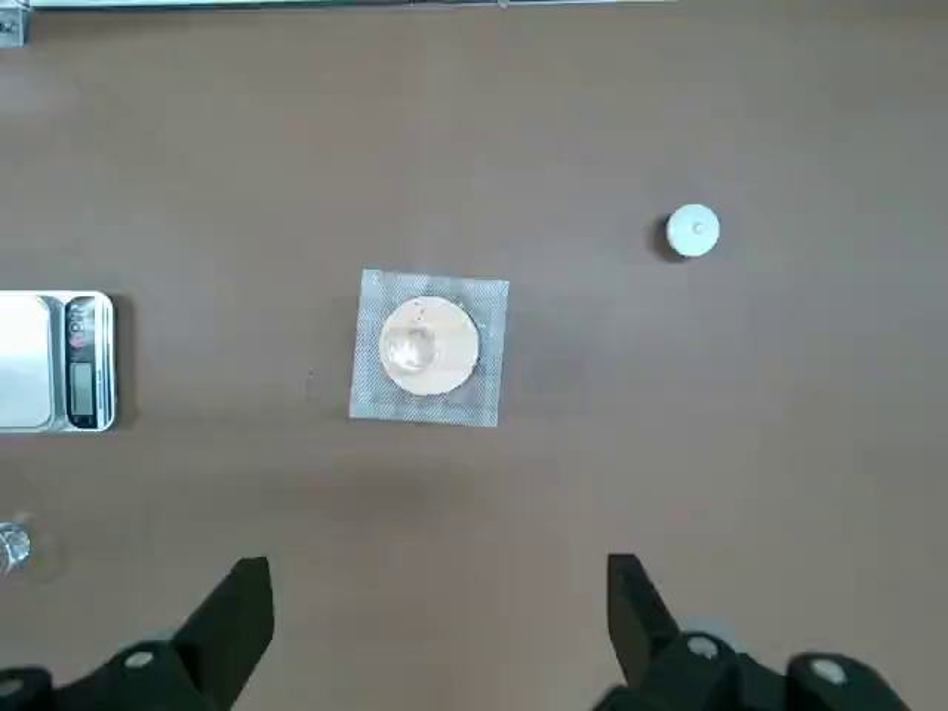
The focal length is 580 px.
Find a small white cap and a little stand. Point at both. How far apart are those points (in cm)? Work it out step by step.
Small white cap: at (693, 231), depth ~ 56.8 cm
Little stand: at (430, 347), depth ~ 47.7 cm
Offset in the image plane ~ 28.0 cm
Depth offset = 56.8 - 47.7 = 9.1 cm
Straight-line distance = sqrt(offset in the image plane**2 + depth offset**2) = sqrt(28.0**2 + 9.1**2) = 29.4 cm
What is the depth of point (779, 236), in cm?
59.1
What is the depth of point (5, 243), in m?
0.618
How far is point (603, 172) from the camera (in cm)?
59.4
